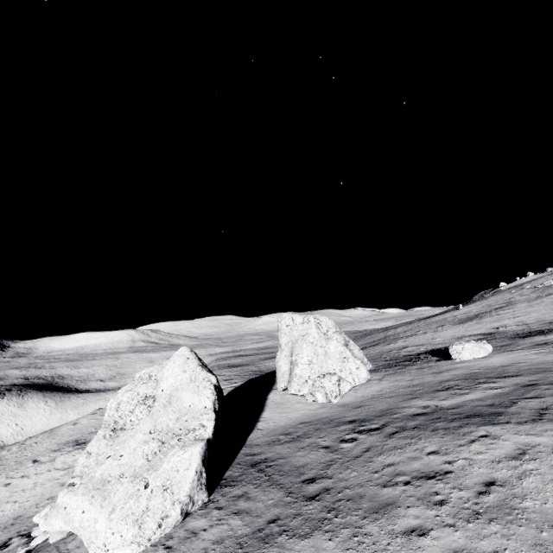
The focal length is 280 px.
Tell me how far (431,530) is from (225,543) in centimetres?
543

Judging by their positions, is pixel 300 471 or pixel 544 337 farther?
pixel 544 337

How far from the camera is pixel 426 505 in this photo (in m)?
6.88

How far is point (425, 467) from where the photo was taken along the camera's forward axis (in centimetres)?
823

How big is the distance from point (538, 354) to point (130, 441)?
75.3 ft

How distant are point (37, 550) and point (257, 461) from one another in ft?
29.4

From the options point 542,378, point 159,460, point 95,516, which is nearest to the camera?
point 95,516

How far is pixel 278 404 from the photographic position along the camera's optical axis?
19906mm

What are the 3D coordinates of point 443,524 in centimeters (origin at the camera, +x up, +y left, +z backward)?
(-559, -377, -624)

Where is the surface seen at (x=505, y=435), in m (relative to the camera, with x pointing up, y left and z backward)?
(-4.87, -6.98, -8.45)

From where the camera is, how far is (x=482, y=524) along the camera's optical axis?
19.5ft

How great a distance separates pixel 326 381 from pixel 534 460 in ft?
35.9

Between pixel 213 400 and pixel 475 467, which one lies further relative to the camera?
pixel 213 400

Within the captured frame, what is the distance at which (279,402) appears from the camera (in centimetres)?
2039

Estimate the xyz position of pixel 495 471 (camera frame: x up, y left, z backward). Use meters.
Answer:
(-5.13, -5.76, -7.27)

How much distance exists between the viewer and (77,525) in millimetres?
9039

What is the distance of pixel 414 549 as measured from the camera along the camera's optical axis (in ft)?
19.3

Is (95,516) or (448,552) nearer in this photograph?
(448,552)

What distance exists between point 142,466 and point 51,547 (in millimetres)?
4799

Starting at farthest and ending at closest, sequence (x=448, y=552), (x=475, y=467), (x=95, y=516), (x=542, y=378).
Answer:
(x=542, y=378)
(x=95, y=516)
(x=475, y=467)
(x=448, y=552)

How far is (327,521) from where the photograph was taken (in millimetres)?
7375

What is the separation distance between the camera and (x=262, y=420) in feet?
58.3

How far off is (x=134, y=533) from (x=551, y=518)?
10.8 meters
